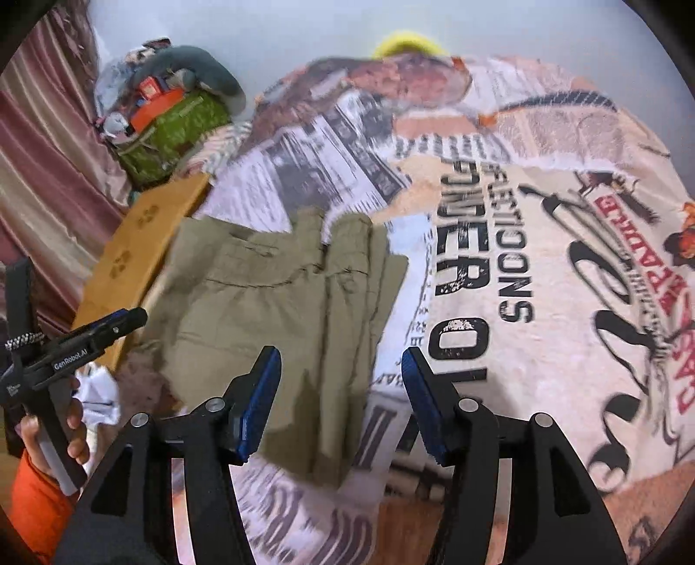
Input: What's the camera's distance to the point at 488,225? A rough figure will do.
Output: 18 centimetres
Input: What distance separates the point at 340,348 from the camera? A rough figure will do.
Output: 16 centimetres
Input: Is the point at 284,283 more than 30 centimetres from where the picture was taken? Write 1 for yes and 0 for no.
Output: 0
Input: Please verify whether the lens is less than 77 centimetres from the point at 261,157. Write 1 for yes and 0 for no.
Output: 1
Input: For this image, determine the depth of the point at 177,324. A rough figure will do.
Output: 24 centimetres
